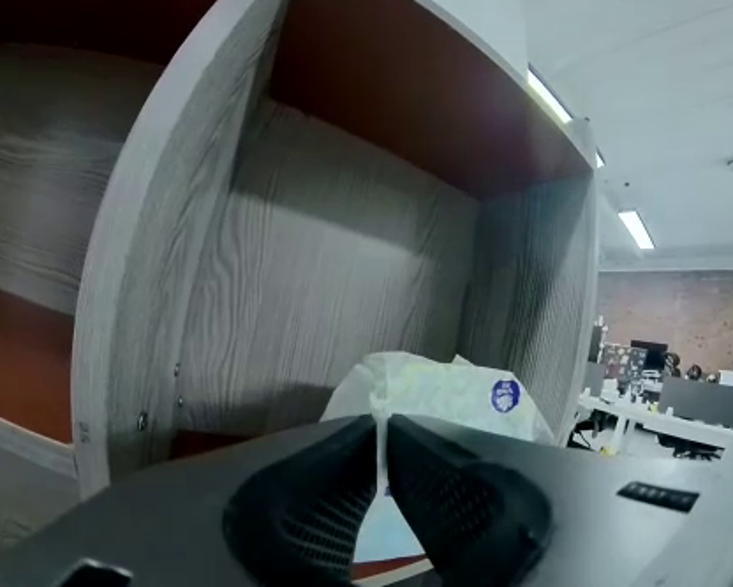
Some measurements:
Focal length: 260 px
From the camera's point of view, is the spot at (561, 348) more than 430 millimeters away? no
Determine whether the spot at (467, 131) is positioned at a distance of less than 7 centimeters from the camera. no
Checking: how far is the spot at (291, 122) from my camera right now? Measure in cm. 19.0 centimeters
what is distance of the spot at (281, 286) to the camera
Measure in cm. 19.9 centimeters
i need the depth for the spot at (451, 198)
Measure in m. 0.266 meters
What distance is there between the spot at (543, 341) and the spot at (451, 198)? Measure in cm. 17.0 centimeters
